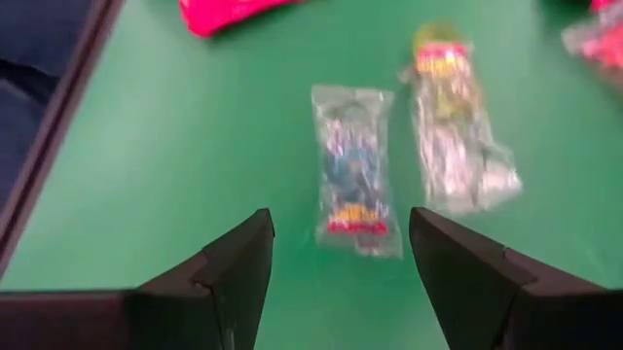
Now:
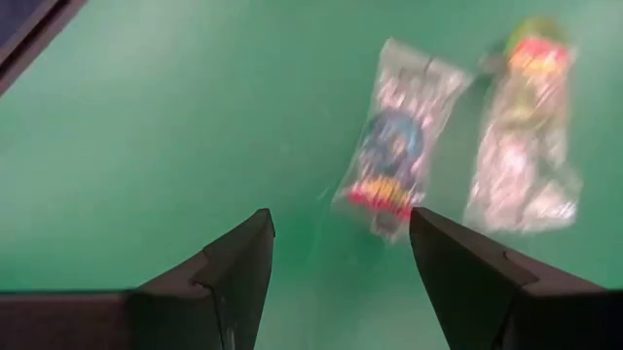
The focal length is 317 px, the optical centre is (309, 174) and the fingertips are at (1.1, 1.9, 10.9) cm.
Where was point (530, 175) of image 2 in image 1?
[470, 158]
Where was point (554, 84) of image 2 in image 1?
[462, 76]
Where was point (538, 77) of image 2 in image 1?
[446, 74]
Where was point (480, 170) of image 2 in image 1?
[427, 169]
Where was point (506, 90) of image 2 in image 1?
[425, 93]
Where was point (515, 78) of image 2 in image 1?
[428, 81]
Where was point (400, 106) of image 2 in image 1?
[342, 137]
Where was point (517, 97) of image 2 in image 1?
[435, 96]
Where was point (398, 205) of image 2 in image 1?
[371, 224]
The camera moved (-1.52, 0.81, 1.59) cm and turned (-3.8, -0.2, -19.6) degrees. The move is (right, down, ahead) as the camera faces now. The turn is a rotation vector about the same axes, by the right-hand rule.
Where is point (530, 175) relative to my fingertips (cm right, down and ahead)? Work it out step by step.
In image 1: (470, 158)
Lens distortion: small
Without the rotation = (470, 158) rotated by (3.8, 0.2, 19.6) degrees = (471, 193)
Disparity in x = 471 − 530 = -59 px
Pixels from centre = 471 − 309 = 162 px
Depth = (focal length × move right − pixels from centre × move ahead) ÷ disparity = (317 × (-1.52) − 162 × 1.59) ÷ (-59) = (-481.84 − 257.58) ÷ (-59) = -739.42 ÷ (-59) = 12.5 cm
Right of the camera = (x − centre x) × depth ÷ focal length = (530 − 309) × 12.5 ÷ 317 = 8.7 cm
Down from the camera = (y − centre y) × depth ÷ focal length = (175 − 174) × 12.5 ÷ 317 = 0.0 cm
Offset = (right, down, depth) − fingertips = (8.7, 0.0, 12.5) − (1.1, 1.9, 10.9) = (7.6, -1.9, 1.6) cm
Between the fingers? no
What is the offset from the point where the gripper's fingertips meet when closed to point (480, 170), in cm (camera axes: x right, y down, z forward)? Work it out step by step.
In image 1: (427, 169)
Lens distortion: small
Without the rotation = (427, 169) rotated by (3.8, 0.2, 19.6) degrees = (427, 188)
Disparity in x = 427 − 480 = -53 px
Pixels from centre = 427 − 309 = 118 px
Depth = (focal length × move right − pixels from centre × move ahead) ÷ disparity = (317 × (-1.52) − 118 × 1.59) ÷ (-53) = (-481.84 − 187.62) ÷ (-53) = -669.46 ÷ (-53) = 12.6 cm
Right of the camera = (x − centre x) × depth ÷ focal length = (480 − 309) × 12.6 ÷ 317 = 6.8 cm
Down from the camera = (y − centre y) × depth ÷ focal length = (170 − 174) × 12.6 ÷ 317 = -0.2 cm
Offset = (right, down, depth) − fingertips = (6.8, -0.2, 12.6) − (1.1, 1.9, 10.9) = (5.7, -2.1, 1.7) cm
Between the fingers? no
